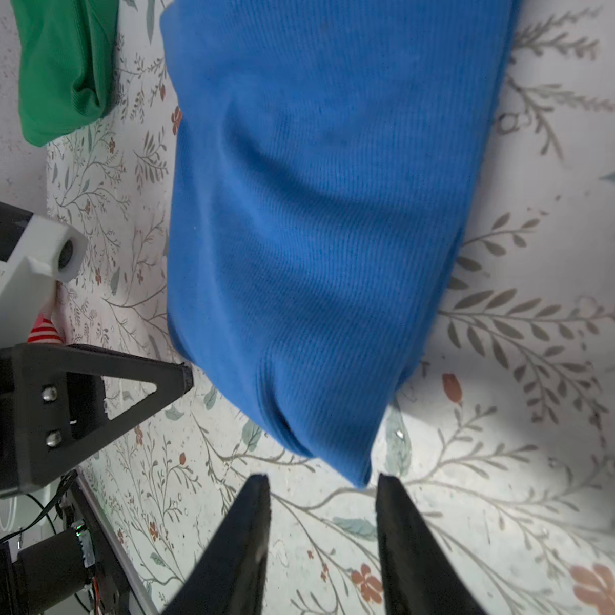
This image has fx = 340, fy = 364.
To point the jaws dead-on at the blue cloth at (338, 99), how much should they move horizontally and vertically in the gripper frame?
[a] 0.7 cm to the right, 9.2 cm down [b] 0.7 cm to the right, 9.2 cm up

b

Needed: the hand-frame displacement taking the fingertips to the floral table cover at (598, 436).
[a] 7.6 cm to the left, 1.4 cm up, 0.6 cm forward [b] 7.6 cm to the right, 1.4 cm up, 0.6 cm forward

b

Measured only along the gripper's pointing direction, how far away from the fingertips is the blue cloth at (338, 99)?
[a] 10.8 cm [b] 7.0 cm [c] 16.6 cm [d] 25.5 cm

b

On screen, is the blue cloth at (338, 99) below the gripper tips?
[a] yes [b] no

b

